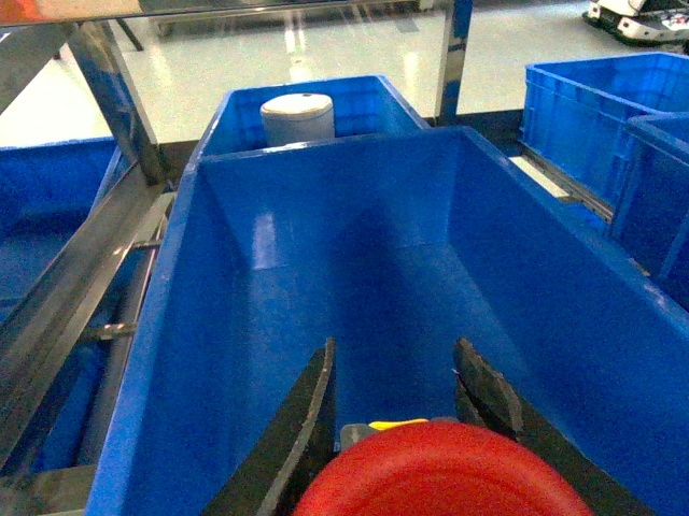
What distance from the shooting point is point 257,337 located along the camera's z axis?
520 millimetres

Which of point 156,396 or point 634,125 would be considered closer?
point 156,396

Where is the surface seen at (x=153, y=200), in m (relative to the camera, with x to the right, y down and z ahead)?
(-0.422, -0.143, 0.919)

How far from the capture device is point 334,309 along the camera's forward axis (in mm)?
550

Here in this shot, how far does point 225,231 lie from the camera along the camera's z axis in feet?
1.833

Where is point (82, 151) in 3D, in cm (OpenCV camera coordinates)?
(-62.7, -27.2, 100.7)

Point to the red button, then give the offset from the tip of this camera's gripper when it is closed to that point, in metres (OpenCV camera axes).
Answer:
(441, 473), offset (0.004, 0.006, -0.040)

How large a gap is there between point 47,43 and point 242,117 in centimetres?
33.8

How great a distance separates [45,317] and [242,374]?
0.282 metres

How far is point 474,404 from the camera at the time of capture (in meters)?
0.081

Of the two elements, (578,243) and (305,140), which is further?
(305,140)

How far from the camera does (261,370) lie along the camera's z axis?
477 mm

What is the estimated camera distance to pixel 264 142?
0.923 meters

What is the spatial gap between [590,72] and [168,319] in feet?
3.381

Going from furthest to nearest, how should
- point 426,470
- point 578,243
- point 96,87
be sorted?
point 96,87, point 578,243, point 426,470

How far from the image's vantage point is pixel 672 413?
27.8cm

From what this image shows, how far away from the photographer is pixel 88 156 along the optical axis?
1014 millimetres

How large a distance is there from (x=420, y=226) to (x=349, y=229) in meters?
0.102
